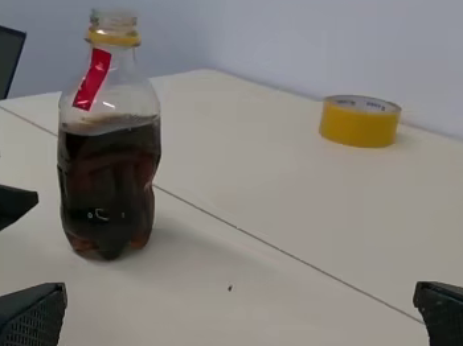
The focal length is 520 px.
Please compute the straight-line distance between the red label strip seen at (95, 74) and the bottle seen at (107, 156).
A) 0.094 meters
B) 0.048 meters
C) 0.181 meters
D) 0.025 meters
B

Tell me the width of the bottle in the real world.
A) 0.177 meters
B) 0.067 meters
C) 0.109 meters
B

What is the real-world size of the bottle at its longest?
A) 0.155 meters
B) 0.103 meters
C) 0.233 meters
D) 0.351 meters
A

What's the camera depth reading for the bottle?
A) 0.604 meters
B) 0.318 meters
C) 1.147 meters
B

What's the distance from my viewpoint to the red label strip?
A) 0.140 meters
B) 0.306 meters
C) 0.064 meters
B

